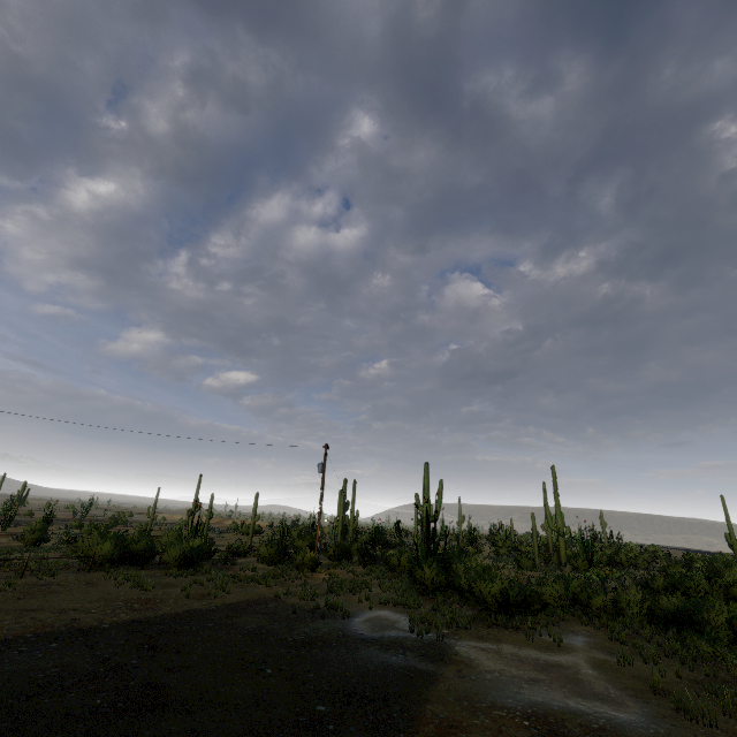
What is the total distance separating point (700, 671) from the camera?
10.9m

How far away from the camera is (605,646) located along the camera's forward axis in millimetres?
12844

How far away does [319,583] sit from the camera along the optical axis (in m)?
20.4

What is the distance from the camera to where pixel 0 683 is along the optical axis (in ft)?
22.7

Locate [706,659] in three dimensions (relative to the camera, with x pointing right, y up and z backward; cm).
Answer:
(1065, -916, -1161)

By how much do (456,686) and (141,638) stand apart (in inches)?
324

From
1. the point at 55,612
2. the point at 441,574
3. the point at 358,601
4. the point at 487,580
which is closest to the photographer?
the point at 55,612

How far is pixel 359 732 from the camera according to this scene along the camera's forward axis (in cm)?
641

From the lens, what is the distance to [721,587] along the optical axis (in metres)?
20.8

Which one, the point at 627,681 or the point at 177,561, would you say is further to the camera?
the point at 177,561

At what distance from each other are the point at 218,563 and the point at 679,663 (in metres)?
23.5

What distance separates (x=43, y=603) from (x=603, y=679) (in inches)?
693

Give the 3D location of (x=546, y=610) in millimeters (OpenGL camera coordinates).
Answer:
(8253, -11244, -17094)

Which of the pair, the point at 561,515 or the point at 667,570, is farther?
the point at 561,515

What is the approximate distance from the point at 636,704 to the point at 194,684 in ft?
32.4

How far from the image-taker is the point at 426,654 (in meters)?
10.6

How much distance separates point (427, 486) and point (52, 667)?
22728 millimetres

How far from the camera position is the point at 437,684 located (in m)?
8.64

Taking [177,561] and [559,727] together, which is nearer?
[559,727]

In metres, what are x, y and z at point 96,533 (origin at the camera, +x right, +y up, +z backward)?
(-14.78, -8.97, -20.00)

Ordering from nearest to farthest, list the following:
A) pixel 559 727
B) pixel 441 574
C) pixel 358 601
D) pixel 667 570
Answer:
pixel 559 727, pixel 358 601, pixel 441 574, pixel 667 570

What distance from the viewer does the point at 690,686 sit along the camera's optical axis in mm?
9742

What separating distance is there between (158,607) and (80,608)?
2.38m
